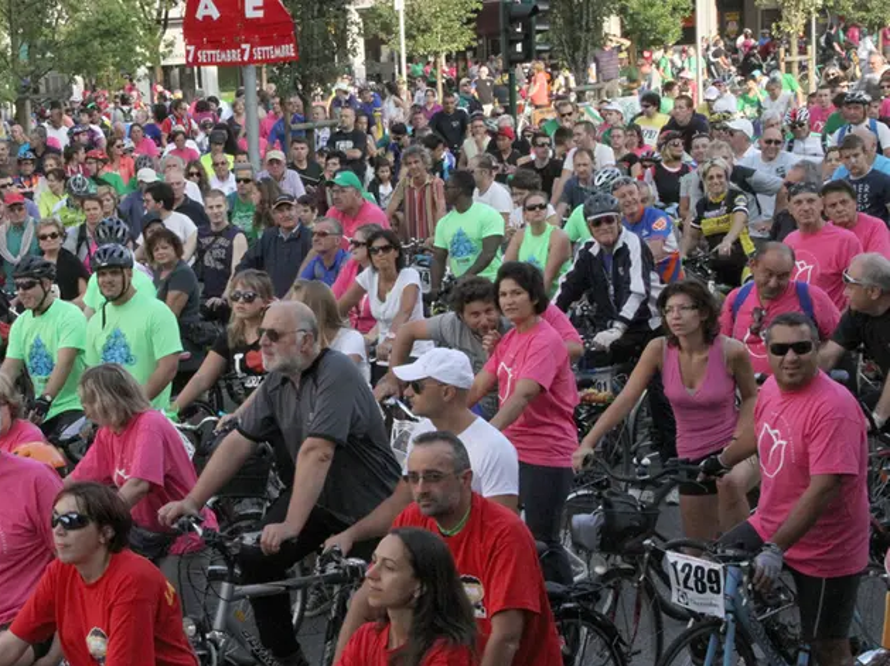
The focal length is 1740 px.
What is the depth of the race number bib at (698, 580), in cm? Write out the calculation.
Opposite edges: (666, 551), (723, 618)
True span ~ 31.4 cm
Apparent span = sqrt((723 - 666)**2 + (618 - 551)**2) = 88 px
Distance from the camera = focal length * true span / apparent span = 1740 * 31.4 / 88 = 620.9 cm
